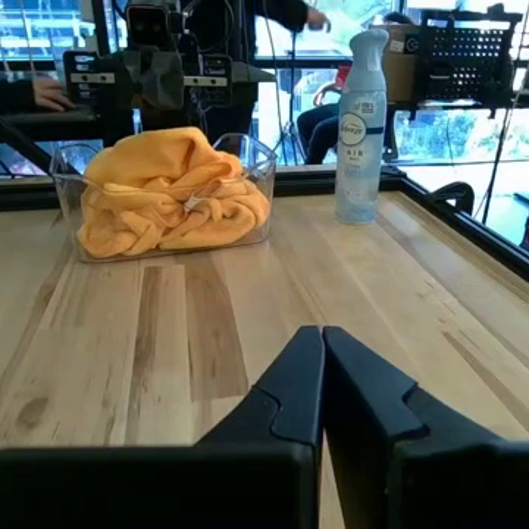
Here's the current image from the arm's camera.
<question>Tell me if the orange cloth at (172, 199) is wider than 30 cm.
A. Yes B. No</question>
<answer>B. No</answer>
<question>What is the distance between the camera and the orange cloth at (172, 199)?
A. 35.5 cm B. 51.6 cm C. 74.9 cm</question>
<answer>B. 51.6 cm</answer>
